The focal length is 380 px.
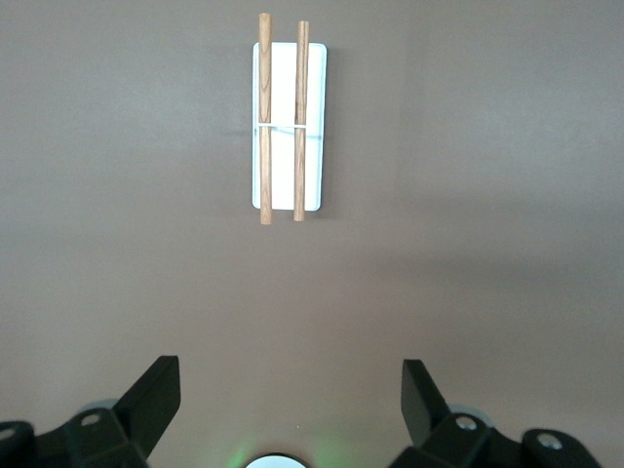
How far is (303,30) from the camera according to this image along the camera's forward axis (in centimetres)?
44.0

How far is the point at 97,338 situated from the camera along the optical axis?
64.9 cm

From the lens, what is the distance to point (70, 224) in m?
0.606

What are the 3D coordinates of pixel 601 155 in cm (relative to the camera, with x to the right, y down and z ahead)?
(42.2, -12.2, 55.2)

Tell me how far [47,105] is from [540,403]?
0.931 meters

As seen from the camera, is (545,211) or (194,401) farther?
(194,401)

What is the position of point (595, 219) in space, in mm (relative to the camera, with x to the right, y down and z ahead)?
(428, -28, 572)

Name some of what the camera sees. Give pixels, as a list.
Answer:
- rack (290, 122)

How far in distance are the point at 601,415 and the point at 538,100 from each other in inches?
21.23

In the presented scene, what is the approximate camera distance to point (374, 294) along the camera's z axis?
61.3cm

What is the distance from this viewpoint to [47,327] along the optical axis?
647 millimetres

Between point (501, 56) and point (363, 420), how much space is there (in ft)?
2.039

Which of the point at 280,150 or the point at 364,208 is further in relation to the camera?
the point at 364,208

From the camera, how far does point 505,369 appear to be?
0.632 metres

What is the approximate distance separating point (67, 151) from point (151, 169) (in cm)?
13.3

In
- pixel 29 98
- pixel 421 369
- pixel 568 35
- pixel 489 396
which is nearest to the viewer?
pixel 421 369

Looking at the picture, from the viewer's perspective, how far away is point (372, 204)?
1.907 feet

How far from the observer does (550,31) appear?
0.519 m
